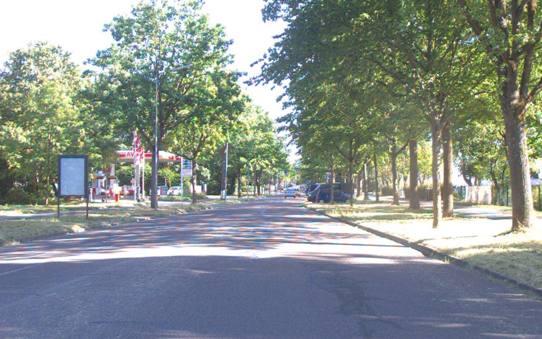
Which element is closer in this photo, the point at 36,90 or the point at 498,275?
the point at 498,275

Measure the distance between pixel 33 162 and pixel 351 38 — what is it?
44.9 meters

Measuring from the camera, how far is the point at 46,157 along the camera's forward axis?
5377cm

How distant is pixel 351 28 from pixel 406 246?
7.12 m

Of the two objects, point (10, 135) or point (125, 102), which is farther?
point (10, 135)

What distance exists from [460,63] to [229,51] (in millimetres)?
23459

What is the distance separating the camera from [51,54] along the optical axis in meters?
63.0

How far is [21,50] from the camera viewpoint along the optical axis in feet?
204

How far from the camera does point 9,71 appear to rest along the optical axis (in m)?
67.0

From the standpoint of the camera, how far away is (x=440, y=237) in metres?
20.2

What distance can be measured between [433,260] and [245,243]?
5711 millimetres

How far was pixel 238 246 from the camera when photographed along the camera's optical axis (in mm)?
18628

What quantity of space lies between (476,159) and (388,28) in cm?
4296

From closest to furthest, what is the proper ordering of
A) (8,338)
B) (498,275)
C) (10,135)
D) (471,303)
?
(8,338), (471,303), (498,275), (10,135)

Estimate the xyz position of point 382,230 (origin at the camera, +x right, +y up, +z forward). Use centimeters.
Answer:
(401, -206, 2558)

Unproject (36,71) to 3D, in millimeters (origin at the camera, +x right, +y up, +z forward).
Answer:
(-19861, 7935, 62242)

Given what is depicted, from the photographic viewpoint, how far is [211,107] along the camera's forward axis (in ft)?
166

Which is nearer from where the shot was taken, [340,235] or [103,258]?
[103,258]

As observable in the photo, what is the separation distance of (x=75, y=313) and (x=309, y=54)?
19.2 meters

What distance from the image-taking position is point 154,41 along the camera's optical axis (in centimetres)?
4585

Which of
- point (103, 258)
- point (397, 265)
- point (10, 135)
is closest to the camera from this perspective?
point (397, 265)

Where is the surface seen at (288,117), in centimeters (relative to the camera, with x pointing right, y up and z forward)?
(131, 356, 5214)

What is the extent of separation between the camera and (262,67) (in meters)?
24.9
